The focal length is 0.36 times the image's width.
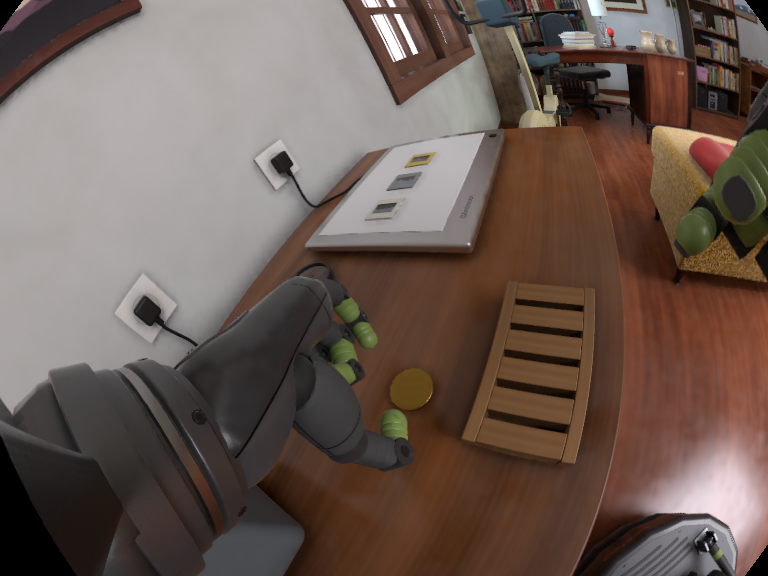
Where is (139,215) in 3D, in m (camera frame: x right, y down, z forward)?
(-0.388, -0.115, 0.310)

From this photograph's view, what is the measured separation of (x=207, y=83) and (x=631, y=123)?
3.09 meters

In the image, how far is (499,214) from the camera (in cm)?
33.1

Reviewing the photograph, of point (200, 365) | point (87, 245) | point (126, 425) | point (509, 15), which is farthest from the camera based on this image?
point (509, 15)

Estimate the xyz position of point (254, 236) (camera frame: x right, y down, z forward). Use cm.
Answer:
(-25.5, -10.1, 50.1)

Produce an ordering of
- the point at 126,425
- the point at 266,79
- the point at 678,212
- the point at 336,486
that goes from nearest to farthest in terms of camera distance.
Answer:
the point at 126,425
the point at 336,486
the point at 266,79
the point at 678,212

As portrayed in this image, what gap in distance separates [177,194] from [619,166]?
2280mm

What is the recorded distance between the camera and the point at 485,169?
0.38m

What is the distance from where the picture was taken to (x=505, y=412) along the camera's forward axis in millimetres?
162

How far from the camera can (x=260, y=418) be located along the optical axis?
66 mm

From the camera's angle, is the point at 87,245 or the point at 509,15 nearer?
the point at 87,245

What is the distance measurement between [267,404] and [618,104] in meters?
3.73

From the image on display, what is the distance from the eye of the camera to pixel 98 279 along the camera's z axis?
262 mm

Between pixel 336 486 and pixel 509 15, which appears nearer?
pixel 336 486

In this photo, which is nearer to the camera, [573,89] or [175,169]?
[175,169]

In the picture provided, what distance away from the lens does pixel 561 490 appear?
0.414 ft

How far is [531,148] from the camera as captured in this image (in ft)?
1.34

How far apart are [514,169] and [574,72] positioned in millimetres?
2640

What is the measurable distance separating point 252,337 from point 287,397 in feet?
0.07

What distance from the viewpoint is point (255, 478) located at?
0.06 m

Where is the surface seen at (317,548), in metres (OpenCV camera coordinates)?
(-0.056, 0.218, 0.156)

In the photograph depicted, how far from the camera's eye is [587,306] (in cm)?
18.0

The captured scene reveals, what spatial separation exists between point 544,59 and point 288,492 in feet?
7.33
